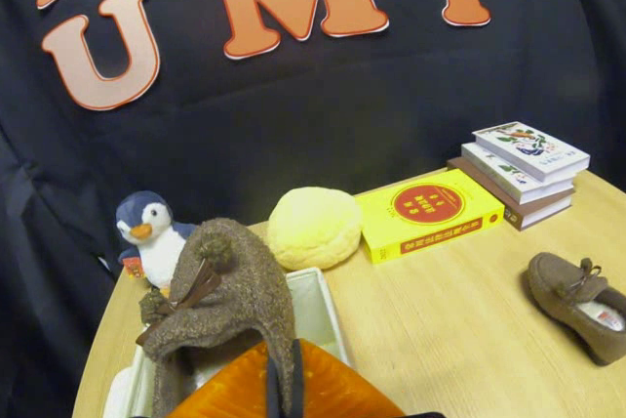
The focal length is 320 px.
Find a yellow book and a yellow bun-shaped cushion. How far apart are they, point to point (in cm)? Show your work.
Yellow book: pixel (426, 210), depth ≈ 52.7 cm
Yellow bun-shaped cushion: pixel (318, 215), depth ≈ 47.3 cm
Offset across the image ≈ 20.0 cm
Depth offset = 52.7 − 47.3 = 5.4 cm
Total distance = √(offset across the image² + depth offset²) = √(20.0² + 5.4²) = 20.7 cm
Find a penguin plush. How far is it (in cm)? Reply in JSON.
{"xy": [157, 234], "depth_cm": 52.8}
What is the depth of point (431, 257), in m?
0.478
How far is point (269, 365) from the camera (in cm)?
11.2
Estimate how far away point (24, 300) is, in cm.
63.7
